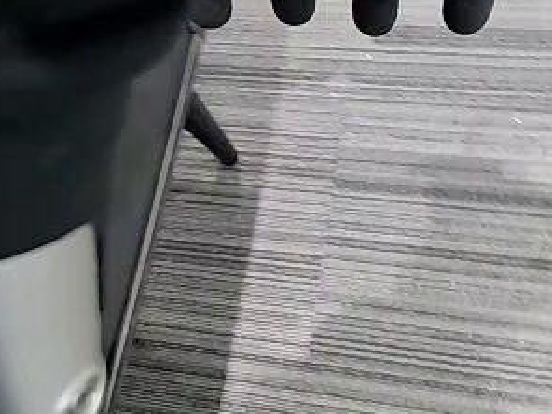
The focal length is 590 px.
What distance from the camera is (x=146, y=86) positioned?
43.7 cm

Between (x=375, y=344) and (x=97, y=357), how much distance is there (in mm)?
548

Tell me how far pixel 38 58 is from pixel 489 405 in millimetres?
598

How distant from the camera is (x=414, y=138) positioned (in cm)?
66.4

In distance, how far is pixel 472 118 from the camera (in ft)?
2.145

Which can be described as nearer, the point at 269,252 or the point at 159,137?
the point at 159,137

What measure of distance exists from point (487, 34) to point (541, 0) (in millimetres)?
79

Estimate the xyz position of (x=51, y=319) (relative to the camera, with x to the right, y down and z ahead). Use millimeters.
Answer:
(-29, 15, 83)

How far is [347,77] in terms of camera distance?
70.8 cm

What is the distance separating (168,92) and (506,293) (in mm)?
390

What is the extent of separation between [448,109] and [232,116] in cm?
26.5

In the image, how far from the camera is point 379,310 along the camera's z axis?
0.623 meters

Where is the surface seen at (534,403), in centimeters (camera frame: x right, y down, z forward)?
(24.9, 18.8, 56.4)

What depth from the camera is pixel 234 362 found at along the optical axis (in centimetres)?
64.8

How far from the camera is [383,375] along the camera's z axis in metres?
0.604

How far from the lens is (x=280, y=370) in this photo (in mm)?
633

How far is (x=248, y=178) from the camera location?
704 mm

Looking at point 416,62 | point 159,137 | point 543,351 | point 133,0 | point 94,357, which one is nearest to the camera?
point 133,0

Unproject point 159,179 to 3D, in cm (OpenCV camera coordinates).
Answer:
(-9.1, -2.3, 47.5)

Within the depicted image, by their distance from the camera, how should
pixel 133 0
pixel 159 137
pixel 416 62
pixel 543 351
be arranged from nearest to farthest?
pixel 133 0, pixel 159 137, pixel 543 351, pixel 416 62

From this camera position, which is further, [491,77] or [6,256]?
[491,77]

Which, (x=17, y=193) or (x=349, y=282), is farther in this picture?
(x=349, y=282)

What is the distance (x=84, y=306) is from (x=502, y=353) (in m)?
0.570
